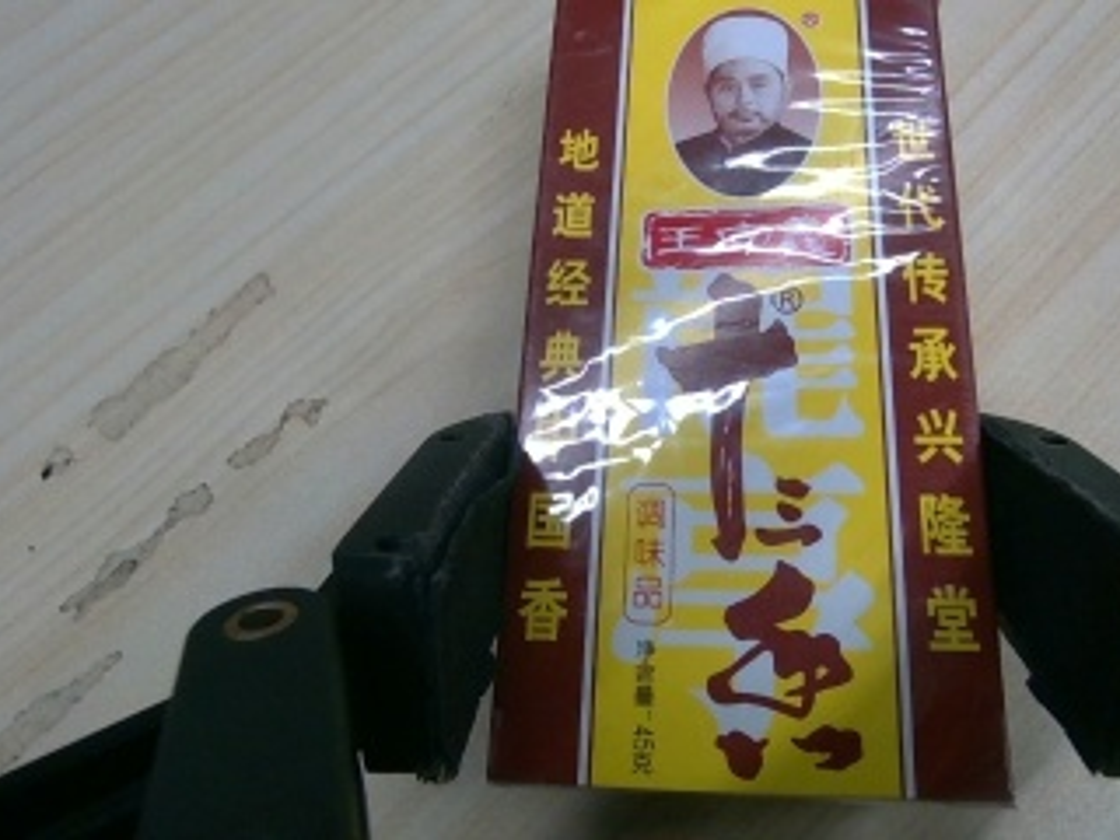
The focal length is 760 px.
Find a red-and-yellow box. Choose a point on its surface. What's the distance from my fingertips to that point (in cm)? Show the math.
Where the fingertips would meet: pixel (740, 470), depth ~ 11.4 cm
Red-and-yellow box: pixel (750, 642), depth ~ 7.8 cm
Forward = object depth - fingertip depth = 7.8 - 11.4 = -3.6 cm
Right of the fingertips ~ -0.2 cm
Down from the fingertips ~ 1.5 cm
Distance = sqrt(forward**2 + right**2 + down**2) = sqrt((-3.6)**2 + (-0.2)**2 + 1.5**2) = 3.9 cm
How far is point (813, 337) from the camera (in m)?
0.09
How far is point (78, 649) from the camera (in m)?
0.12
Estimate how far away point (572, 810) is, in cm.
9.7
